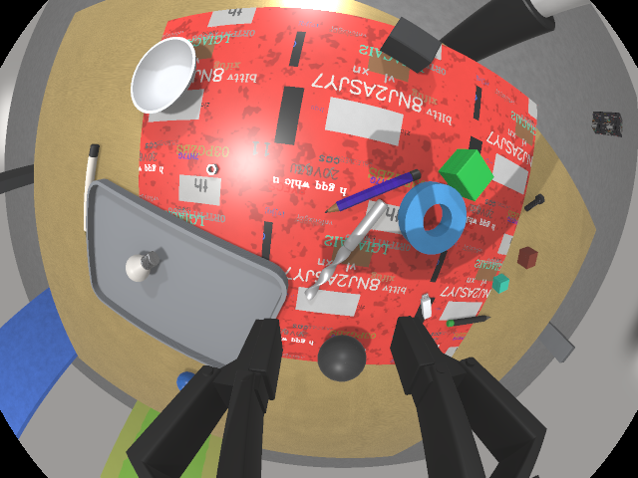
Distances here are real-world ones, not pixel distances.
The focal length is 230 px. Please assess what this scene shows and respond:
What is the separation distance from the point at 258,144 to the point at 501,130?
25.9 cm

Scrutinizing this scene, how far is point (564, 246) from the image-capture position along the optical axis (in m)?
0.224

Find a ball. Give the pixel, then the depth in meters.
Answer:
(341, 358), 0.210 meters

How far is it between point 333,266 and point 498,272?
0.752ft

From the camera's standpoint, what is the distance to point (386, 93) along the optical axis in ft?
0.542

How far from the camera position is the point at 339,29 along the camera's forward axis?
142mm

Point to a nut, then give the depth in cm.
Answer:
[208, 168], 18.4 cm

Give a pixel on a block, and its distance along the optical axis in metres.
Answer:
(467, 173), 0.157 metres

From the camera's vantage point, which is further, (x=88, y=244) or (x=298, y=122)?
(x=88, y=244)

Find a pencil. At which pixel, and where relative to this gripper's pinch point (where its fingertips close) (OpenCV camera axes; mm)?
(375,191), offset (39, -90, 82)

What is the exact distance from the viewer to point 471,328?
0.874 feet

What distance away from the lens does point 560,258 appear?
9.11 inches

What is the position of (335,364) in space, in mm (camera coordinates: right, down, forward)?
(17, 131, 208)

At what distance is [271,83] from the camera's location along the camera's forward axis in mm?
162

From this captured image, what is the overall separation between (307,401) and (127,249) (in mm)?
365

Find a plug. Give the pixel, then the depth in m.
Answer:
(426,306), 0.235 m

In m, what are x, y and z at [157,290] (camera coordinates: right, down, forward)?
(-0.208, 0.066, 0.232)

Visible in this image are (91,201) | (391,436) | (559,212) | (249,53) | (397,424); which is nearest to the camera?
(249,53)

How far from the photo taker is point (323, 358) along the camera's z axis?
0.716ft

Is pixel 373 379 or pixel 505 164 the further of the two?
pixel 373 379

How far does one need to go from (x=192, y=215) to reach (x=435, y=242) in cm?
24.0

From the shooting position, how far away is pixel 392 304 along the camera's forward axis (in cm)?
24.2
